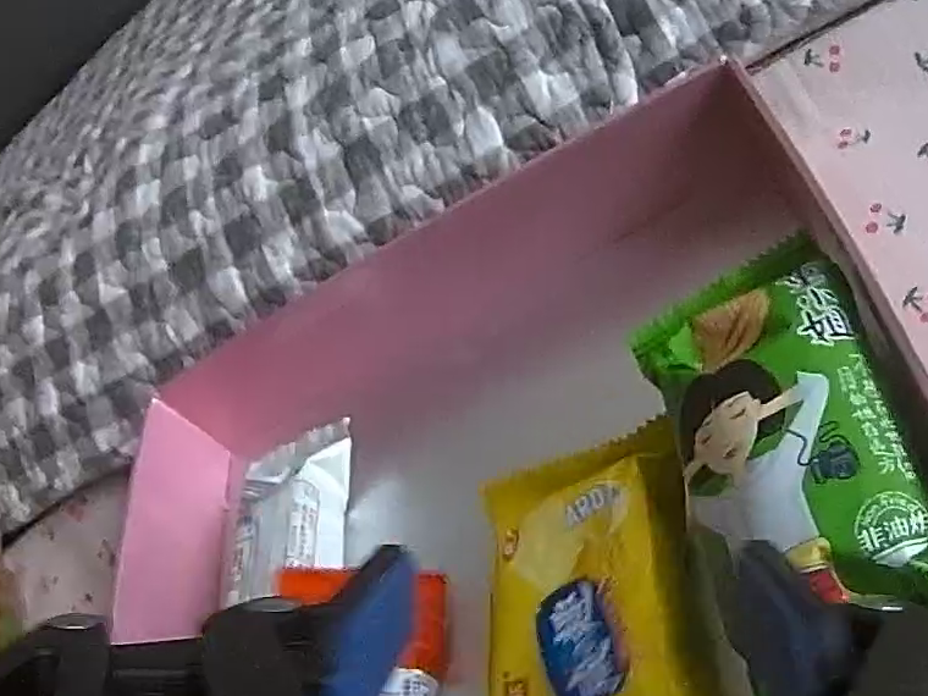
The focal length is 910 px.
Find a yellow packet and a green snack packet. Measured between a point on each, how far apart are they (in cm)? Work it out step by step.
Yellow packet: at (598, 642), depth ≈ 19.7 cm
Green snack packet: at (789, 438), depth ≈ 18.0 cm
Difference in the image plane ≈ 6.1 cm
Depth difference = 19.7 - 18.0 = 1.7 cm
Total distance = √(difference in the image plane² + depth difference²) = √(6.1² + 1.7²) = 6.3 cm
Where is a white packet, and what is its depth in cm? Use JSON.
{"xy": [293, 500], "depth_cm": 27.3}
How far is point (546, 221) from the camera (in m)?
0.30
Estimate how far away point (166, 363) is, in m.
0.35
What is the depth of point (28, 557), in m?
0.40
